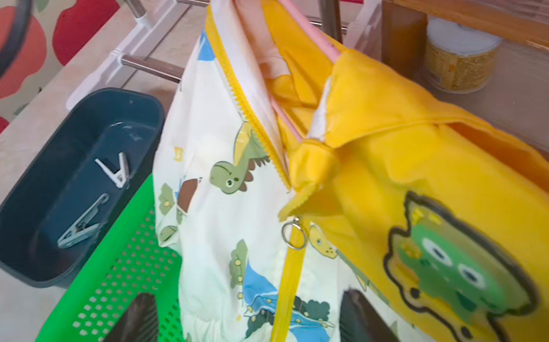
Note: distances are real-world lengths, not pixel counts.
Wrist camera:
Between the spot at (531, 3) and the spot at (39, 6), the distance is 75 cm.
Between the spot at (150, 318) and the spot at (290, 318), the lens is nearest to the spot at (150, 318).
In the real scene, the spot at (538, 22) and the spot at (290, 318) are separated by 29 cm, point to point.
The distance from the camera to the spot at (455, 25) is 38 cm.
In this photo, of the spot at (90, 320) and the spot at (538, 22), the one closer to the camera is the spot at (538, 22).
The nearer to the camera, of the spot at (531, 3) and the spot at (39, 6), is the spot at (531, 3).
